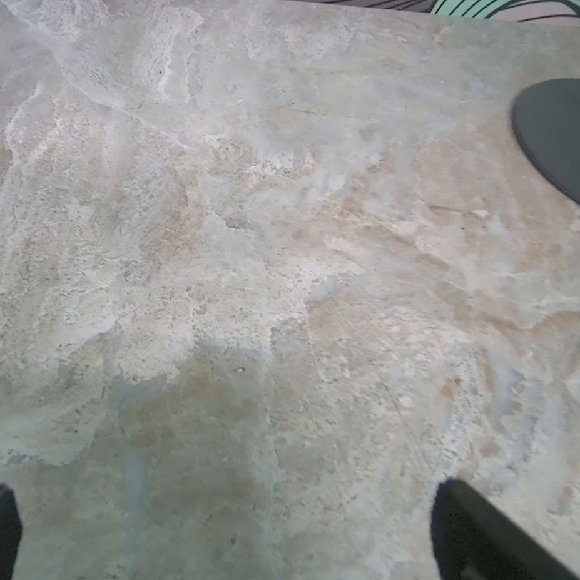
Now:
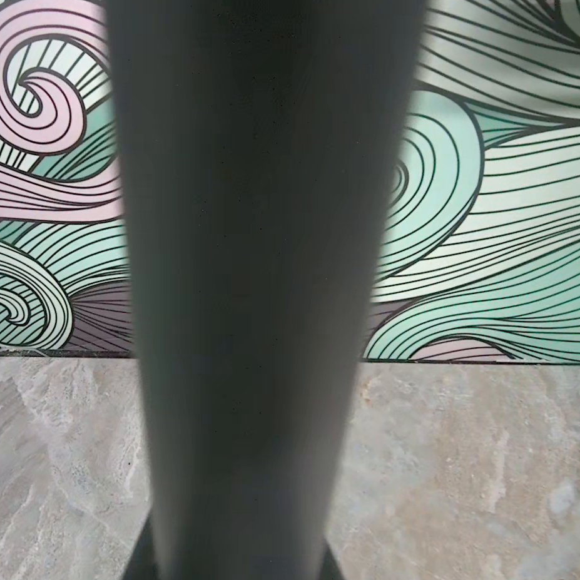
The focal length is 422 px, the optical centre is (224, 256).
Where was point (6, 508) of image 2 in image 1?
[10, 98]
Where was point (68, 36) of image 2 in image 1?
out of view
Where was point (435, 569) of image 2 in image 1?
[521, 171]
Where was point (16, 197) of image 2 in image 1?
out of view
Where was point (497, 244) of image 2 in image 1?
out of view
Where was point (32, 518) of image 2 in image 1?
[45, 109]
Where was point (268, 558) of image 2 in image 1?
moved
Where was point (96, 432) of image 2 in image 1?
[113, 45]
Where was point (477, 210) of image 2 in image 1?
out of view
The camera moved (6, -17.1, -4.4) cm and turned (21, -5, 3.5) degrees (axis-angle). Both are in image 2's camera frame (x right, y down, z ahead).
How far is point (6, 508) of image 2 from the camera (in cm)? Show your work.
In image 1: (10, 98)
Lens distortion: small, but non-square pixels can throw off triangulation
Depth ≈ 33.8 cm
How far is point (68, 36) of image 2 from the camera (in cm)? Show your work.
In image 1: out of view, so can't triangulate
Depth ≈ 32.5 cm
